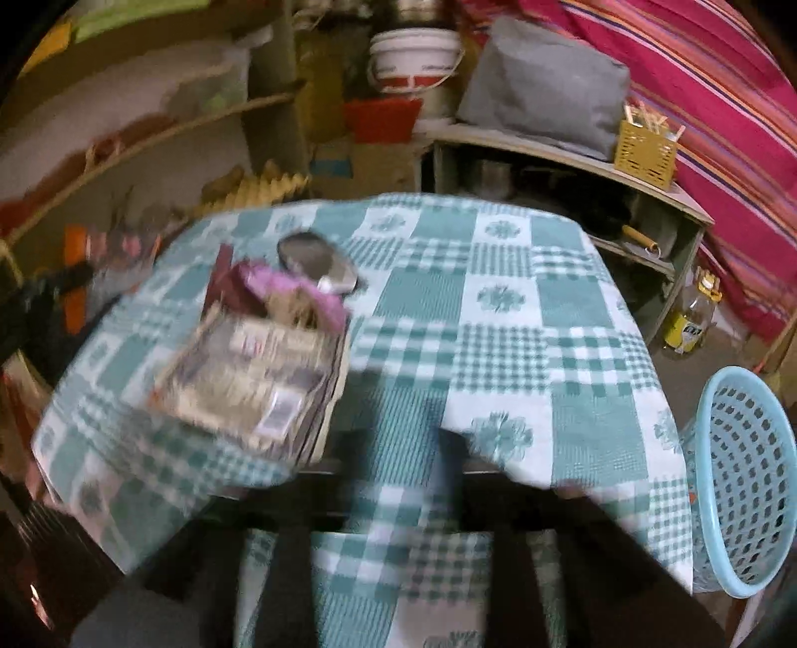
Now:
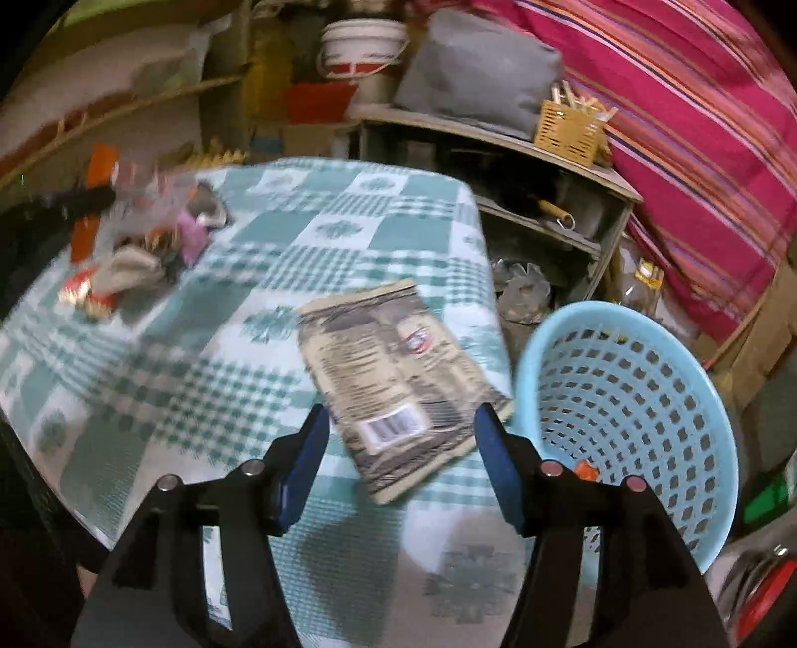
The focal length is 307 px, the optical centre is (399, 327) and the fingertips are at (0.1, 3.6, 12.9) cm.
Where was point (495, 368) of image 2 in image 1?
[677, 450]
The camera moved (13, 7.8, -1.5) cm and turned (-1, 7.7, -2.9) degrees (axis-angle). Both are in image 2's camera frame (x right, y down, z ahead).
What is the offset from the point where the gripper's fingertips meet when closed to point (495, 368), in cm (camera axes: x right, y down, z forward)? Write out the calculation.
Match in image 1: (677, 450)
Lens distortion: too large to triangulate
Estimated depth ≈ 19.5 cm
Right of the camera ≈ 6.3 cm
Down from the camera ≈ 2.7 cm
Offset = (right, down, depth) − fingertips = (6.3, 2.7, 19.5) − (0.1, 3.6, 12.9) = (6.2, -0.9, 6.6) cm
Between the fingers? no
